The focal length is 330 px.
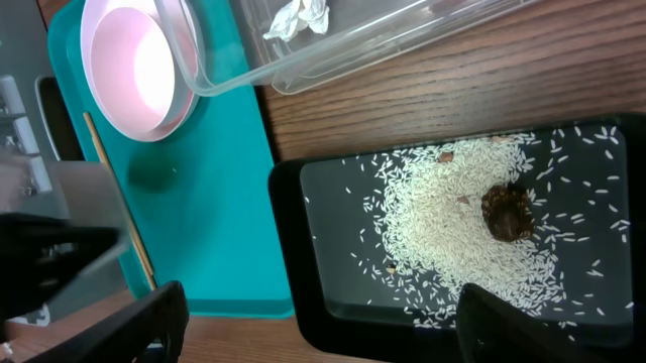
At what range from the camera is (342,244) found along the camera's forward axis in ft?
1.04

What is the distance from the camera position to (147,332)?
7.5 cm

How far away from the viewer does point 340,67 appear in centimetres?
27.2

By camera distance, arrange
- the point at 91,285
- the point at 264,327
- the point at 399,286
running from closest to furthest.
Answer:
the point at 399,286
the point at 264,327
the point at 91,285

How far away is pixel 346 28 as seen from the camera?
0.27 meters

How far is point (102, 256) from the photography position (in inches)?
11.35

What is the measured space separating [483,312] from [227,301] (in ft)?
1.25

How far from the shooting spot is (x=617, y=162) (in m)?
0.21

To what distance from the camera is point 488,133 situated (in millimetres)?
240

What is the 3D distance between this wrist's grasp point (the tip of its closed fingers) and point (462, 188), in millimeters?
200

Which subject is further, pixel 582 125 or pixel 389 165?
pixel 389 165

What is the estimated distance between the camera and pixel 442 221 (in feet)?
0.89

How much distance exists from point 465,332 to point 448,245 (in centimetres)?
19.6

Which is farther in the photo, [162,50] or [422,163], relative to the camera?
[162,50]

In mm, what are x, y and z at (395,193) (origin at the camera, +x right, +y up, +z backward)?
(65, -11, -283)

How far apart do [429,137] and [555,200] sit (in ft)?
0.33

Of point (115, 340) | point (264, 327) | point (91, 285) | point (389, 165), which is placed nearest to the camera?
point (115, 340)

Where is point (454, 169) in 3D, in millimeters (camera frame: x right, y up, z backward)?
(106, 8, -257)

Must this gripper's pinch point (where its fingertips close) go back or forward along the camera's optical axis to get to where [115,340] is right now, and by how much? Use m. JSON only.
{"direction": "back", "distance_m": 0.031}

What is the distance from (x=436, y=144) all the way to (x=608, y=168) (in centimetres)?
11.1

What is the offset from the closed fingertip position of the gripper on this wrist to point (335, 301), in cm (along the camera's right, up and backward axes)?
(1.6, -9.1, -24.2)

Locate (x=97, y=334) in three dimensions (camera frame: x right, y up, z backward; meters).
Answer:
(-0.043, -0.030, -0.063)

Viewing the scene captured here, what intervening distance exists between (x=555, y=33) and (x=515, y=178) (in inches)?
3.95

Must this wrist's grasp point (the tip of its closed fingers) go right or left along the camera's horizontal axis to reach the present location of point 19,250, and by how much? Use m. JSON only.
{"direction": "left", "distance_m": 0.204}

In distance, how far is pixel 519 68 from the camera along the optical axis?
8.97 inches

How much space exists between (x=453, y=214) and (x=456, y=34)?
0.14 m
